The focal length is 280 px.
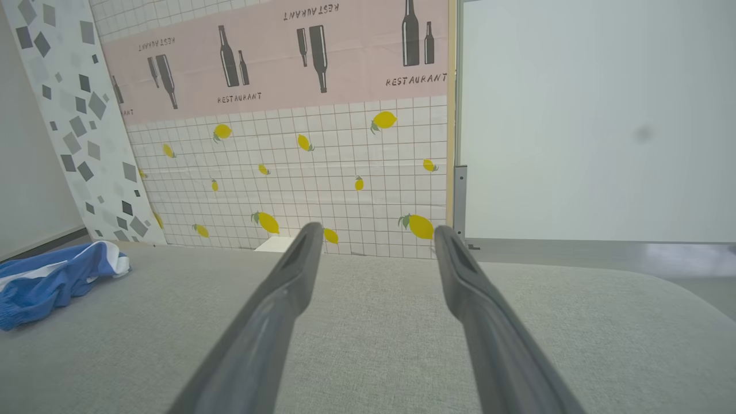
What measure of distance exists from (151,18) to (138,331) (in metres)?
1.10

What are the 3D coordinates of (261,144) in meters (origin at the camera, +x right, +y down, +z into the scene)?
(-0.375, -0.218, 1.014)

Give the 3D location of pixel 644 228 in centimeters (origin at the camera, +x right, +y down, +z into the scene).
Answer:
(95.3, 8.0, 94.3)

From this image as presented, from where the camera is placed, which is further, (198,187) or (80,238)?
(80,238)

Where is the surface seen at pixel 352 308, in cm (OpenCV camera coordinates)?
(-1.8, 12.9, 35.7)

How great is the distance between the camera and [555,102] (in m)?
0.89

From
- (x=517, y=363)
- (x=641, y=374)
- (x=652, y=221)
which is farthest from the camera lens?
(x=652, y=221)

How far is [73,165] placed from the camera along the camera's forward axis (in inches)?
51.03

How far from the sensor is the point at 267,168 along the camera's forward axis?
1.04m

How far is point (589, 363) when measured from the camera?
0.25m

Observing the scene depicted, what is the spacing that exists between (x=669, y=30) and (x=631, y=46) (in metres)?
0.10

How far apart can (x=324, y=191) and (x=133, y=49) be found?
0.87 m

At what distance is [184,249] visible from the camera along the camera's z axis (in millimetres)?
592

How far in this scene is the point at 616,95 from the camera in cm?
84.3

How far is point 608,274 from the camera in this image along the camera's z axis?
40.4 cm

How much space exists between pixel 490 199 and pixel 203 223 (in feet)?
3.85

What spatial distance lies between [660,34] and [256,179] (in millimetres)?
1353

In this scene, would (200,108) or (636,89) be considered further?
(200,108)

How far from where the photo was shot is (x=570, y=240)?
102.1cm

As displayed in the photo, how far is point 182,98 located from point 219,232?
0.54m

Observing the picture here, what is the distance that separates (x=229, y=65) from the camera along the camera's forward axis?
94.0cm

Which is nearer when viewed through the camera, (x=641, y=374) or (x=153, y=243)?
(x=641, y=374)

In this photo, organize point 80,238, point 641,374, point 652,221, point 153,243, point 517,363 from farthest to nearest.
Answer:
1. point 80,238
2. point 153,243
3. point 652,221
4. point 641,374
5. point 517,363
